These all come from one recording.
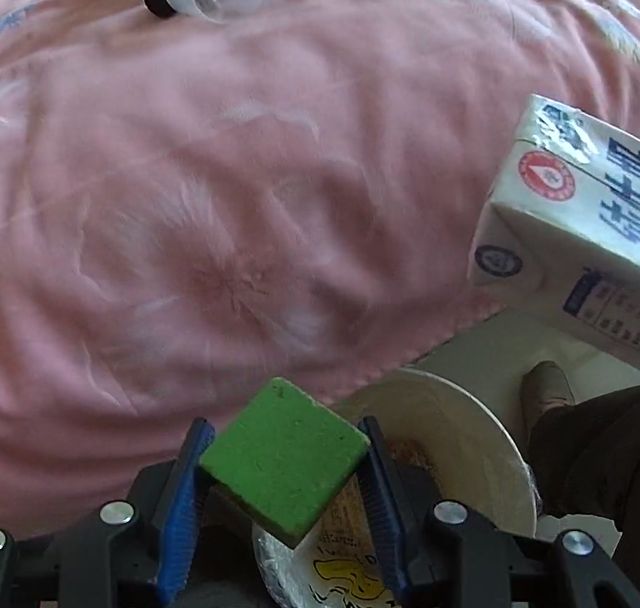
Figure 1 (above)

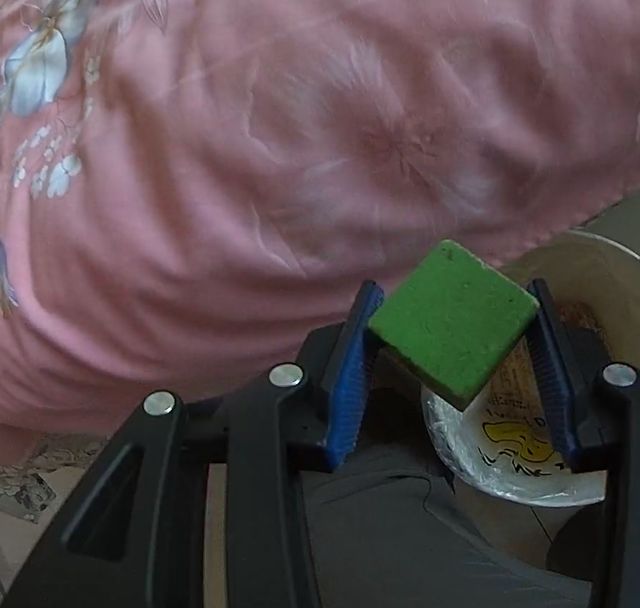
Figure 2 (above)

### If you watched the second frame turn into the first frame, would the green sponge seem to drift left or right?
left

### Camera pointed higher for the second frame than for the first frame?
no

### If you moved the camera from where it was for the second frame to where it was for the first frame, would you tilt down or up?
up

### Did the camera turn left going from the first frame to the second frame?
yes

